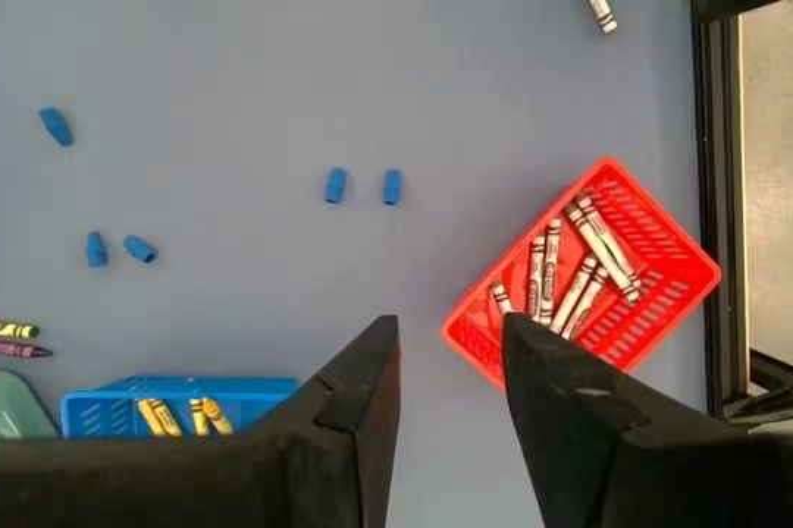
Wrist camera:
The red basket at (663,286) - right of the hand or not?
yep

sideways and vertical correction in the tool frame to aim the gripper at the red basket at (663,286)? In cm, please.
17.0 cm right; 7.9 cm down

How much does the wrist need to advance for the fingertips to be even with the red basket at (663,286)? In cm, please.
21.2 cm

